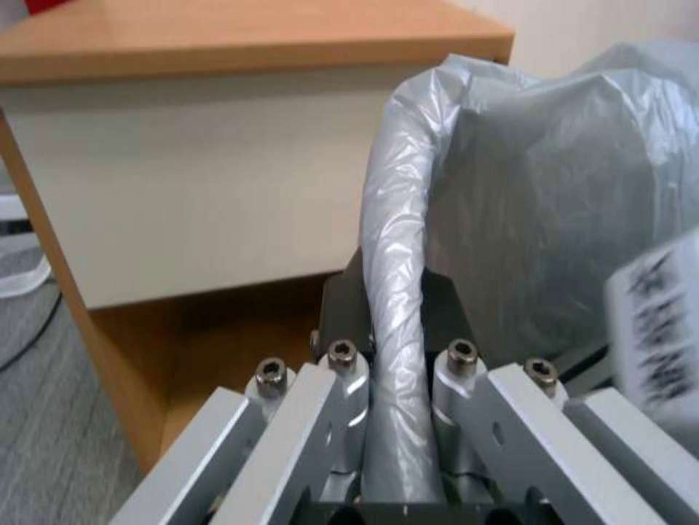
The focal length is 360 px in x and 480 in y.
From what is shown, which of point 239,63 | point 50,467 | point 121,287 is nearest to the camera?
point 239,63

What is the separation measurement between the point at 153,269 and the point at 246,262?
0.079 meters

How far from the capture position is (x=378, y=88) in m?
0.275

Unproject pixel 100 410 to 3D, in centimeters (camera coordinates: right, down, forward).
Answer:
(-39.9, 18.1, 56.5)

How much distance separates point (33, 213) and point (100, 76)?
0.110 meters

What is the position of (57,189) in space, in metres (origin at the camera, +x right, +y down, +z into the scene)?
(-0.218, -0.040, 0.264)

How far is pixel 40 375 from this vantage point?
603 millimetres

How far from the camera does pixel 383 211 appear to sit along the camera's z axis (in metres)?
0.113

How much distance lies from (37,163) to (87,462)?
0.406 meters

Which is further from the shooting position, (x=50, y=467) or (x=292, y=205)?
(x=50, y=467)

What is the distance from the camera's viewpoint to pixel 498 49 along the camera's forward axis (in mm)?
273

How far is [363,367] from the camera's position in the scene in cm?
9.4

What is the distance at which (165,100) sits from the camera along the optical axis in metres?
0.251

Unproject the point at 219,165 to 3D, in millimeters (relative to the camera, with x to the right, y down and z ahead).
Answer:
(-102, -57, 280)

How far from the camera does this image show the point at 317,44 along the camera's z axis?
0.800 ft

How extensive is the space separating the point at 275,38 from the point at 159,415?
389mm

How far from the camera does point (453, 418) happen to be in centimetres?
9.0

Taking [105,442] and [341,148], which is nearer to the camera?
[341,148]

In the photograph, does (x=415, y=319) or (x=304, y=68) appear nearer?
(x=415, y=319)

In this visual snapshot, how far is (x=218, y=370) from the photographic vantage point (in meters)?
0.531

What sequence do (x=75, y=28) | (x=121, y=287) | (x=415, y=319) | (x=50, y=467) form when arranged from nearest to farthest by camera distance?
1. (x=415, y=319)
2. (x=75, y=28)
3. (x=121, y=287)
4. (x=50, y=467)

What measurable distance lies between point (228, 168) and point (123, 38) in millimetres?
94

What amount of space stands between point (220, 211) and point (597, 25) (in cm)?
74.3
